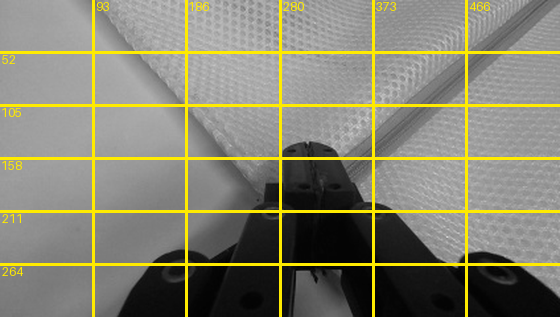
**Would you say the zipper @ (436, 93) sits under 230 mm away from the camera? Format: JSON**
{"answer": true}

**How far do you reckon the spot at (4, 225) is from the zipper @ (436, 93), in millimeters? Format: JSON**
{"answer_mm": 179}

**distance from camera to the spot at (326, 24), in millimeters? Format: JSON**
{"answer_mm": 153}

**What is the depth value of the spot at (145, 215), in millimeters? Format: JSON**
{"answer_mm": 102}

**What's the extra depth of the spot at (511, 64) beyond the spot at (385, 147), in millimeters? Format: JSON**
{"answer_mm": 54}

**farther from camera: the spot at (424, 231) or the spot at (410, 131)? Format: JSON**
{"answer": "spot at (410, 131)"}

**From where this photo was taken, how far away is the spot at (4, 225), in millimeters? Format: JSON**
{"answer_mm": 94}

